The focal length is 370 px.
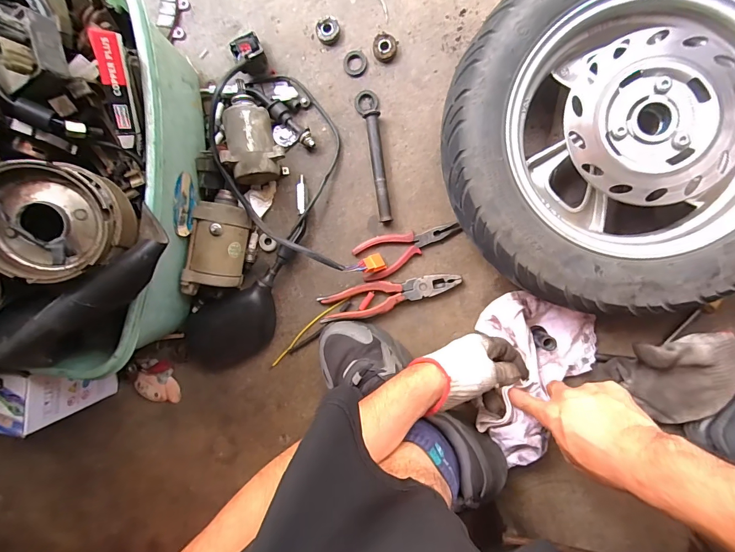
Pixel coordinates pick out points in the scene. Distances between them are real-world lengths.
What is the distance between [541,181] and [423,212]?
14.7 centimetres

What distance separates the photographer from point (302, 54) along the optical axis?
1.676 feet

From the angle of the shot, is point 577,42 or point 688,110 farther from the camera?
point 577,42

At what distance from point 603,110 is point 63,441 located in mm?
855

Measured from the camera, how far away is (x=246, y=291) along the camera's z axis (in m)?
0.502

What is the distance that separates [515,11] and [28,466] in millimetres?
918

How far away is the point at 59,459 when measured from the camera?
1.902ft

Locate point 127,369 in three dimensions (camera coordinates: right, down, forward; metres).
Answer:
(-0.359, 0.139, 0.555)

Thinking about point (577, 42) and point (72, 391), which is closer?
point (577, 42)

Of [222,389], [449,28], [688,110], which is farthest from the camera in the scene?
[222,389]

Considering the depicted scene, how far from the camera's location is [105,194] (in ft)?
1.082

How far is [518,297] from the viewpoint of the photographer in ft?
1.541

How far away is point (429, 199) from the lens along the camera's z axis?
1.647 feet

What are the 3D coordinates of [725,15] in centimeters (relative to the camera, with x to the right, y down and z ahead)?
(35.4, -25.7, 36.7)

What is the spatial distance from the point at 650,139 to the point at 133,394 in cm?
74.7

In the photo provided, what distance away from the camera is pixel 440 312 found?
51.2cm

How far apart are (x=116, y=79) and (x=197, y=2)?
10.71 inches

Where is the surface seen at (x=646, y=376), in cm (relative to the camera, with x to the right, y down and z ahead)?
(34.7, 12.5, 46.0)

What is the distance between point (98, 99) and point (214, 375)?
0.377 meters

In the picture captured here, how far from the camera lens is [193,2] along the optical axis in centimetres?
53.0

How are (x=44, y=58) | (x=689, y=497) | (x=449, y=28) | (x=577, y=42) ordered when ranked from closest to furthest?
(x=689, y=497)
(x=44, y=58)
(x=577, y=42)
(x=449, y=28)

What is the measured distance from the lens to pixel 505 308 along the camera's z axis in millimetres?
461

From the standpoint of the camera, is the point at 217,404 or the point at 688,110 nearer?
the point at 688,110
